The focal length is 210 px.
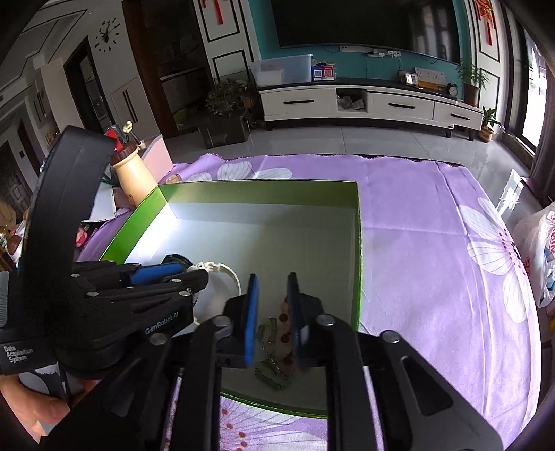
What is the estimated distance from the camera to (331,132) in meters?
1.535

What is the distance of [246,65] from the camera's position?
5.023 ft

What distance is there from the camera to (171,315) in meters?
0.093

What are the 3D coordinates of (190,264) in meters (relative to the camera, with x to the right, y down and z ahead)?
(-0.098, 0.045, 0.235)

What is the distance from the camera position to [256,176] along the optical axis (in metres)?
0.388

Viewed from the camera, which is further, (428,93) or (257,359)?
(428,93)

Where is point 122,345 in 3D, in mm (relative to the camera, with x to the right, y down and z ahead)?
(-65, 52, 64)

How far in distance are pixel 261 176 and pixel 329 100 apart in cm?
143.0

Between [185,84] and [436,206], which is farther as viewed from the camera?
[185,84]

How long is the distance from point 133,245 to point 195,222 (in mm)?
106

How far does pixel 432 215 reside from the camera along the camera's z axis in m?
0.247

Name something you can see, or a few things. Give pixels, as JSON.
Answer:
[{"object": "bead bracelet", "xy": [283, 333]}]

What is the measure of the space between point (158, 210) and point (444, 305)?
39.5 cm

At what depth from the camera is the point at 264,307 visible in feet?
0.670

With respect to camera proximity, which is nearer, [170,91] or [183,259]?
[183,259]

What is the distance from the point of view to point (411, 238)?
23.0 cm

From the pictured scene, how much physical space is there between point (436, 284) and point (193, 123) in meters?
3.029

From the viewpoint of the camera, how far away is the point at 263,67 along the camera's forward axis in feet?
4.328
